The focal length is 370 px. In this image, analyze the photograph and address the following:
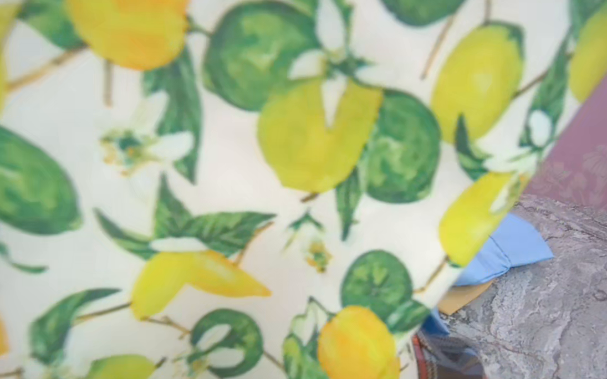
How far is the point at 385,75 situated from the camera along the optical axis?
0.094 meters

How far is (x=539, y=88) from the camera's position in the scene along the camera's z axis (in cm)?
9.9

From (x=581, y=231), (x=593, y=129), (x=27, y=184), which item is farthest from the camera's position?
(x=593, y=129)

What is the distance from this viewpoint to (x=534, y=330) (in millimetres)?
283

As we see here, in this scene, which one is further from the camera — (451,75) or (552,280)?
(552,280)

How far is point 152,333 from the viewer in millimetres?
104

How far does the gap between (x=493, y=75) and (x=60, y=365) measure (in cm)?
13.6

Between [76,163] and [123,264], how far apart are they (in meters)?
0.026

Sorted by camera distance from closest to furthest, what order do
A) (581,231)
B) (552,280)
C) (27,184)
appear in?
(27,184) < (552,280) < (581,231)

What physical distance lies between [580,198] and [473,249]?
1.588ft

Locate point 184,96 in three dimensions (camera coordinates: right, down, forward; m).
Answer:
(-0.027, -0.020, 0.091)

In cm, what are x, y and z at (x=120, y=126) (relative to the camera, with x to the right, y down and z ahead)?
(-4.2, -1.3, 9.1)

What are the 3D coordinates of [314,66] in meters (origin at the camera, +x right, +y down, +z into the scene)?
(0.003, -0.026, 0.093)

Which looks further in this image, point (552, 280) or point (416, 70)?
point (552, 280)

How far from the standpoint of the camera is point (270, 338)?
0.110 m

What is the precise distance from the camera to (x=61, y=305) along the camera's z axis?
0.098 meters

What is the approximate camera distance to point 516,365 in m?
0.258

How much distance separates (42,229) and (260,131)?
58 millimetres

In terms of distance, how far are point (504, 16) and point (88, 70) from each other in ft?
0.313

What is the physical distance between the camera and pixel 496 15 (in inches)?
3.60

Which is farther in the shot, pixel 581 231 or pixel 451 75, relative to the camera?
pixel 581 231

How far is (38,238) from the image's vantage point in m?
0.094

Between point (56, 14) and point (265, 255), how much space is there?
6.8 cm
